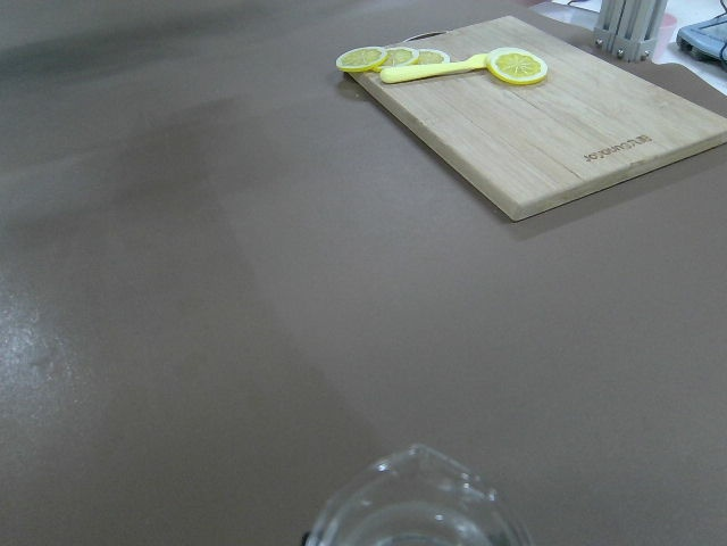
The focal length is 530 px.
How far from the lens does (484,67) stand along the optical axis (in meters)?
0.558

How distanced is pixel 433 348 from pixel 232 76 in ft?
1.493

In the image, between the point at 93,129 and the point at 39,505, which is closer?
the point at 39,505

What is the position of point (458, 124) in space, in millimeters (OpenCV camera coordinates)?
(86, -135, 484)

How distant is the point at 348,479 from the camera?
0.267m

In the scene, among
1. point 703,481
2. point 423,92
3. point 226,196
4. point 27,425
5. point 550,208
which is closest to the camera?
point 703,481

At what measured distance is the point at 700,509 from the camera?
0.813 ft

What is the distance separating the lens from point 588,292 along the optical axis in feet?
1.148

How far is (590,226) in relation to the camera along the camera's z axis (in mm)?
397

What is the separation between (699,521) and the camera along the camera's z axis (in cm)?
24.4

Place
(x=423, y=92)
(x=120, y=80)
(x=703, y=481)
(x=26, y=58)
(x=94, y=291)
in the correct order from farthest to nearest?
(x=26, y=58), (x=120, y=80), (x=423, y=92), (x=94, y=291), (x=703, y=481)

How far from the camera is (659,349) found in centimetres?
31.4

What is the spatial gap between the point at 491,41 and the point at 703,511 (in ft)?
1.745

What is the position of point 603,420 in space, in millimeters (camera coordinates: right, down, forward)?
(129, 80, 283)

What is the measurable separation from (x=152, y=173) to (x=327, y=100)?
201 millimetres

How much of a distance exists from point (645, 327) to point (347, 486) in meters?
0.208

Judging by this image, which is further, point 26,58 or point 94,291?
point 26,58

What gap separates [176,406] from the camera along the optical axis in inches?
11.90

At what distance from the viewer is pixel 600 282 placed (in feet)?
1.169

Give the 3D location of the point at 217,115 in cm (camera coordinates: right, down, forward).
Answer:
(-15.6, -16.5, 55.6)

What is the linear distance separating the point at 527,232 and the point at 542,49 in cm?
30.5

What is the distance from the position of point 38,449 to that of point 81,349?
6.8 centimetres
